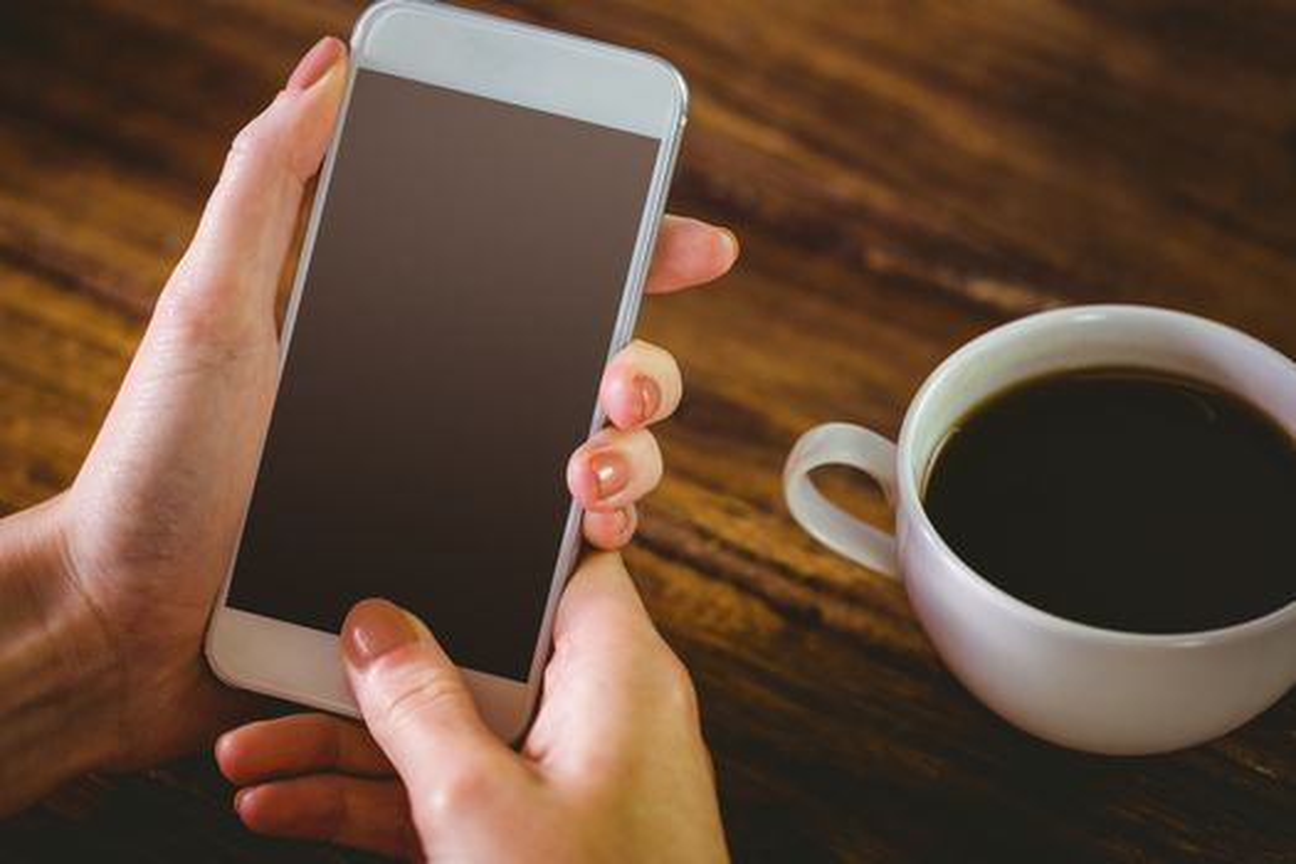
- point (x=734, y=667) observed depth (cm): 44
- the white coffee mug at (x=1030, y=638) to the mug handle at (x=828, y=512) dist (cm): 6
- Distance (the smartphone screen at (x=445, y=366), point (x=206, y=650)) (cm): 8
